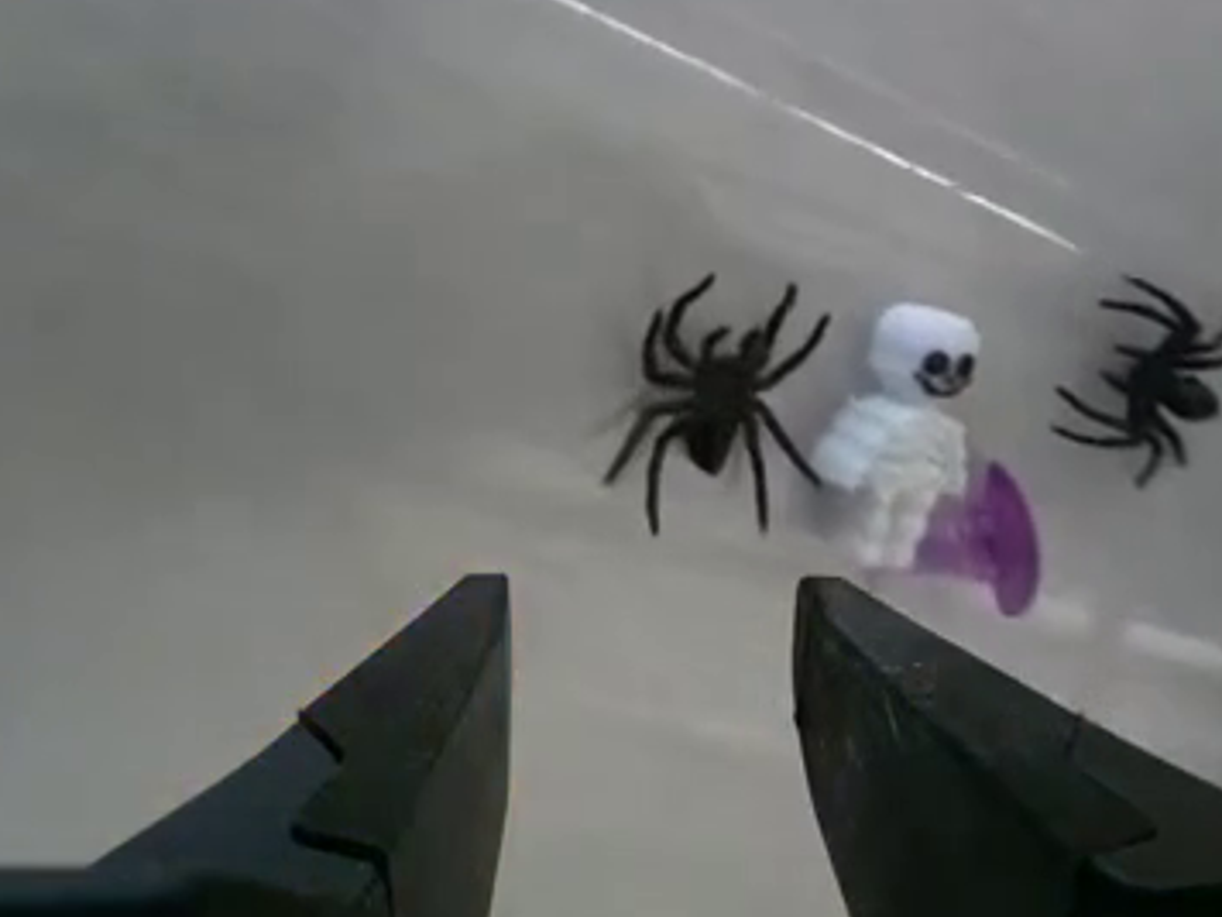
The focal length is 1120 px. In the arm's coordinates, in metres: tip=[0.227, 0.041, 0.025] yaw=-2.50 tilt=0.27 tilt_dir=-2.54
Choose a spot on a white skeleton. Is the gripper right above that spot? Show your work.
White skeleton: at (904, 427)
Where the gripper would land: (580, 497)
Error right in the image ≈ 0.044 m
Error up in the image ≈ 0.006 m
Image right, in the arm's axes = (cos(yaw), sin(yaw)) = (cos(-2.50), sin(-2.50)) = (-0.801, -0.598)
Image up, in the arm's axes = (-sin(yaw), cos(yaw)) = (0.598, -0.801)
Move = error right × image right + error up × image up = 0.044 × (-0.801, -0.598) + 0.006 × (0.598, -0.801) = (-0.032, -0.031) m
New position = tip + move = (0.227, 0.041) + (-0.032, -0.031) = (0.195, 0.010) m
Distance to move = √((-0.032)² + (-0.031)²) = 0.045 m
Lined up (within 0.02 m)? 0.045 ≥ 0.02, so no
